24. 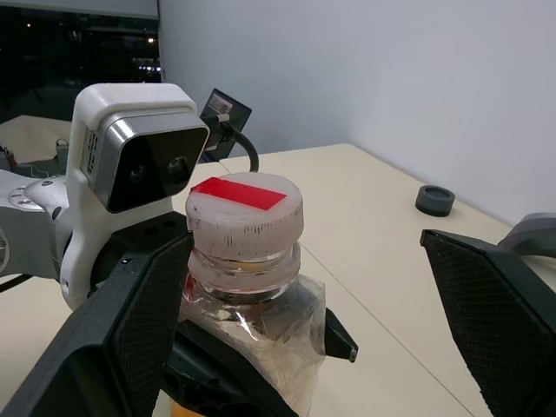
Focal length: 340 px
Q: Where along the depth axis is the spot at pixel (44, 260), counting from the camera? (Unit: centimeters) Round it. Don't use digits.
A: Nineteen centimetres
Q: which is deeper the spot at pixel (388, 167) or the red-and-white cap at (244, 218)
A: The spot at pixel (388, 167)
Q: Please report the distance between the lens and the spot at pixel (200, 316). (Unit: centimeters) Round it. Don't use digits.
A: Twelve centimetres
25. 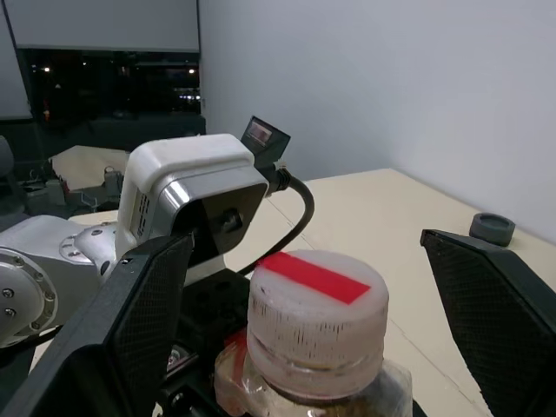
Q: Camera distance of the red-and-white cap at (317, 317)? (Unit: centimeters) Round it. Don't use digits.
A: Eight centimetres
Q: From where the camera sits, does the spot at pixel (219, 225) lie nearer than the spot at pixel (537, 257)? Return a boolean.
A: True
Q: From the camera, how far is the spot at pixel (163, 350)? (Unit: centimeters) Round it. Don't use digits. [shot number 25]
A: Eight centimetres
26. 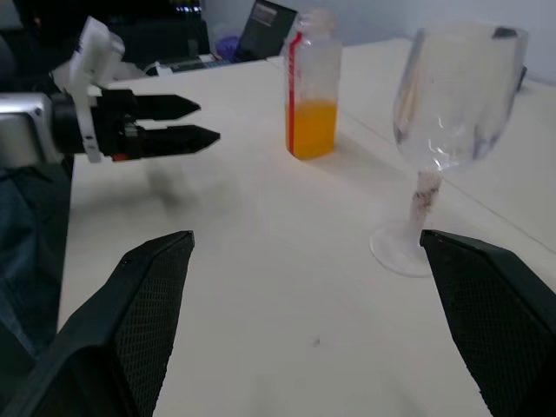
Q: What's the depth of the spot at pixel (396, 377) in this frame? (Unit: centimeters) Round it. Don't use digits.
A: Twenty-one centimetres
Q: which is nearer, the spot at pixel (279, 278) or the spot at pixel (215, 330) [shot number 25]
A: The spot at pixel (279, 278)
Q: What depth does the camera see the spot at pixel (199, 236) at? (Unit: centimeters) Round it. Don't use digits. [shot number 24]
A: Eleven centimetres
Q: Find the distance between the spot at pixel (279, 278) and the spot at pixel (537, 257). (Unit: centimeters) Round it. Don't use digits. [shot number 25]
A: Sixty-two centimetres
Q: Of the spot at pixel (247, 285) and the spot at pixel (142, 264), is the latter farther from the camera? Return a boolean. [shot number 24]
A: False
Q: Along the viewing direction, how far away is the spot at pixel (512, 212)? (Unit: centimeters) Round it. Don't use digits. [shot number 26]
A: Thirty-three centimetres
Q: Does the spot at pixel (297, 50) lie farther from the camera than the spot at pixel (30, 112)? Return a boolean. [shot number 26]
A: True
